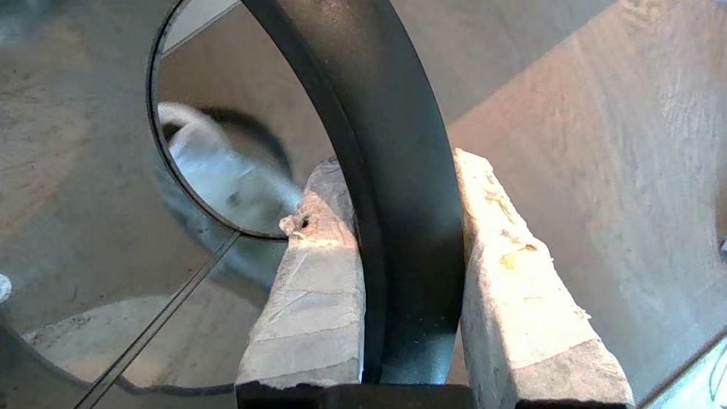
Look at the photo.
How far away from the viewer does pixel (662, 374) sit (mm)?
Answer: About 1102 millimetres
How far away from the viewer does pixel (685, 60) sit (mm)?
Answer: About 940 millimetres
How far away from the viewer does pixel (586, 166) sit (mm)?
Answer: About 911 millimetres
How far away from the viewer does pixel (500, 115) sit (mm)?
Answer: About 849 millimetres
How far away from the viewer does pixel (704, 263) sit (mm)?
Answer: About 1087 millimetres
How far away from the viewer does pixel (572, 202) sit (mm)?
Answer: About 922 millimetres
